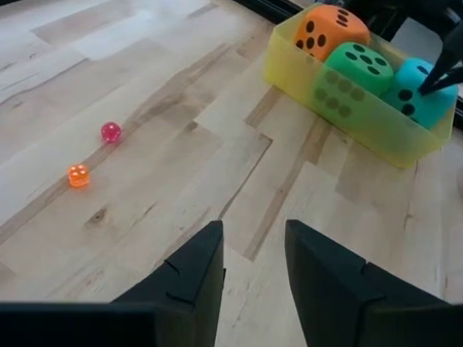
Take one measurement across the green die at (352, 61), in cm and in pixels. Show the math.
True size: about 7.8 cm
Opposite edges: (332, 51), (390, 81)
Apparent size = sqrt((390 - 332)^2 + (81 - 51)^2) = 65 px
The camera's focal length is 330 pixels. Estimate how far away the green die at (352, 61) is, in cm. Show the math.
Distance from the camera = focal length * true size / apparent size = 330 * 7.8 / 65 = 39.6 cm
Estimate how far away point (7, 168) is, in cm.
27.4
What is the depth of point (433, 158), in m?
0.48
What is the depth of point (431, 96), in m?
0.41
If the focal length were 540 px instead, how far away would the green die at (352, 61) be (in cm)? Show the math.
Distance from the camera = focal length * true size / apparent size = 540 * 7.8 / 65 = 64.8 cm
